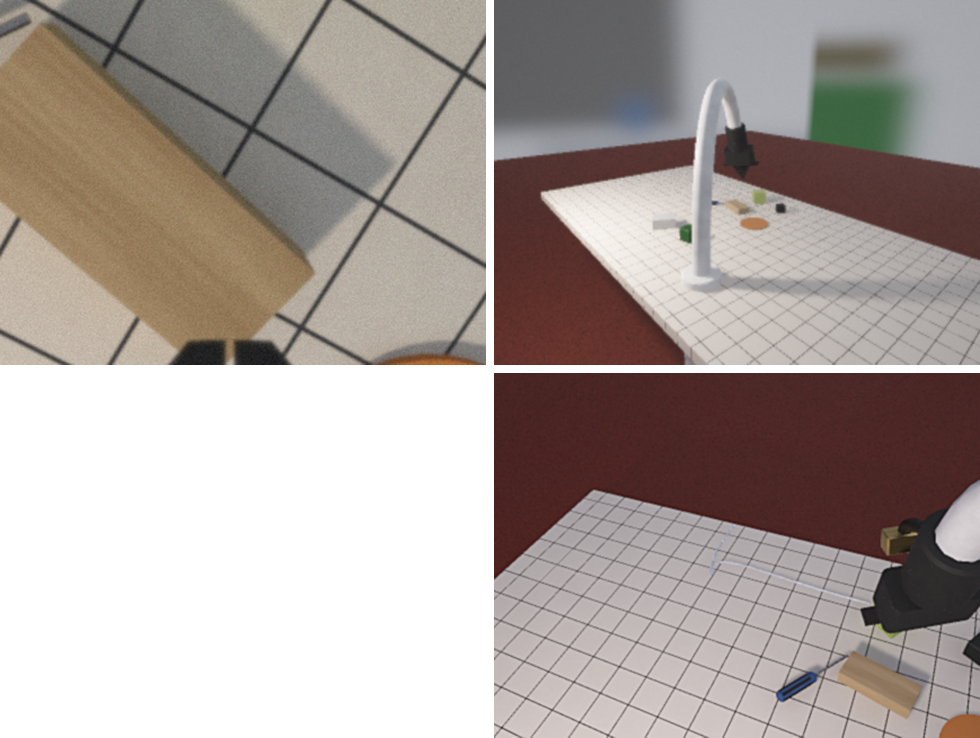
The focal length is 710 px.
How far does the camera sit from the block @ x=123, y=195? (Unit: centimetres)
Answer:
approximately 18.2 centimeters
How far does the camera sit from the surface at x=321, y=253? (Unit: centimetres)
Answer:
approximately 21.3 centimeters
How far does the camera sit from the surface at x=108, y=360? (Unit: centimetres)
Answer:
approximately 21.4 centimeters
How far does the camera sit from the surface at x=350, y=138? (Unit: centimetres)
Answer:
approximately 20.6 centimeters
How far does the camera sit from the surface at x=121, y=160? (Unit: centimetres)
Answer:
approximately 18.0 centimeters
